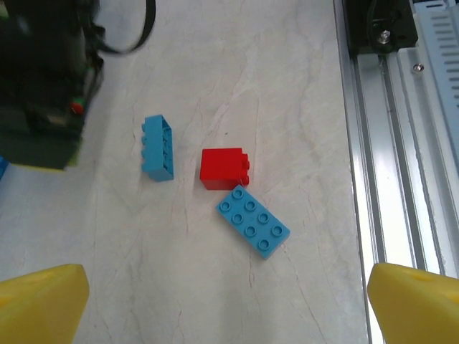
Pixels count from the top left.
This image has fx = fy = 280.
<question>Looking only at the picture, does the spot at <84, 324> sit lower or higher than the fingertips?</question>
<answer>Lower</answer>
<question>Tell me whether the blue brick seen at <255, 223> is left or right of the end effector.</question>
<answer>Right</answer>
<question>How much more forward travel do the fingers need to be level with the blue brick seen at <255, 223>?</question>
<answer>0.134 m</answer>
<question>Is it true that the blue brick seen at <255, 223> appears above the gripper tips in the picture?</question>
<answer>Yes</answer>
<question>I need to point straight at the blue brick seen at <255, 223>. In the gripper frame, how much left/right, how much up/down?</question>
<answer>0.026 m right / 0.076 m down</answer>
